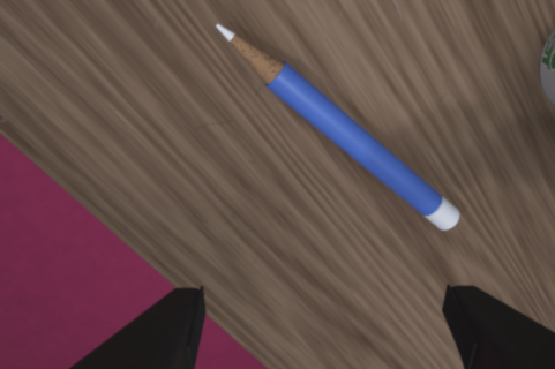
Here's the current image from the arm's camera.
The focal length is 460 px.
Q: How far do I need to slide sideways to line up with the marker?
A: 15 millimeters to the right
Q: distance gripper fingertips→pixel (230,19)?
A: Roughly 117 millimeters
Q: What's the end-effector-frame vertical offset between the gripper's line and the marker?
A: 8 millimeters up
